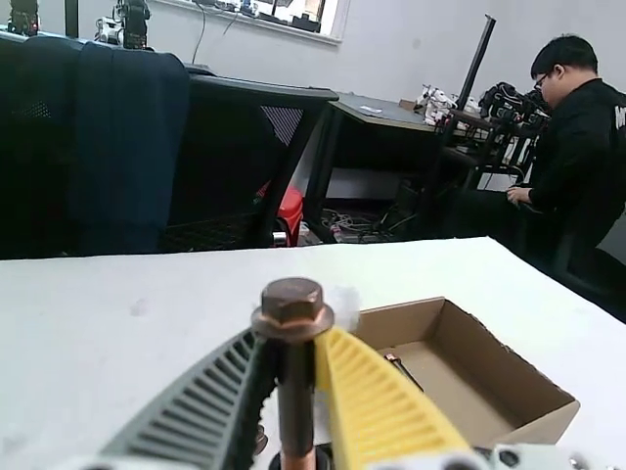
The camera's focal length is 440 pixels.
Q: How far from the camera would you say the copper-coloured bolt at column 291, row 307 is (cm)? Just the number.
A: 10.8
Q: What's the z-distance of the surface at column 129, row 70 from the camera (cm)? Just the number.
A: 49.6
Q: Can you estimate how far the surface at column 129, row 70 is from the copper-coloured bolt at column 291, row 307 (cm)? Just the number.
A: 48.2
